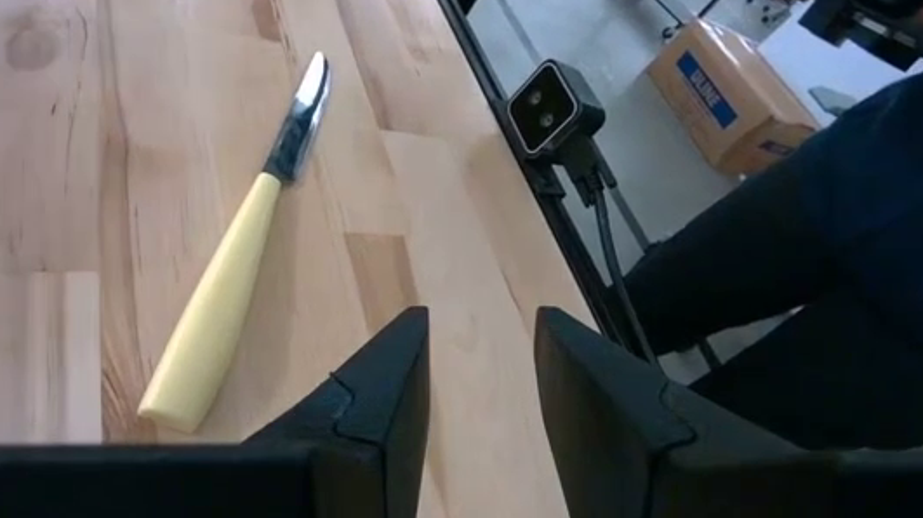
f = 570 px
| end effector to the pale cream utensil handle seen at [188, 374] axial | 2 in |
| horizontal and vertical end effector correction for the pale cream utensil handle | 3 in to the left and 2 in down |
